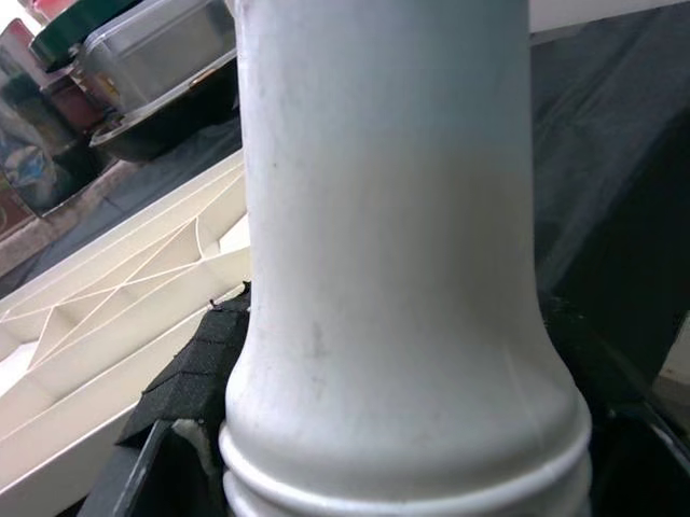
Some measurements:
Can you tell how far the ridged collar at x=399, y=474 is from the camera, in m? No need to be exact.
0.05 metres

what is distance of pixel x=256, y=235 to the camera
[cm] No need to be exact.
6 centimetres

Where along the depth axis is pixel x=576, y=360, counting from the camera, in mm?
67 millimetres

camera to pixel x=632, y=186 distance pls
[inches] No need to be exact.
10 inches

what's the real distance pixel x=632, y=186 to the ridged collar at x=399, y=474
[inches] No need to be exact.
10 inches

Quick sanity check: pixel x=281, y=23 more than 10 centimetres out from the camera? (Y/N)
N

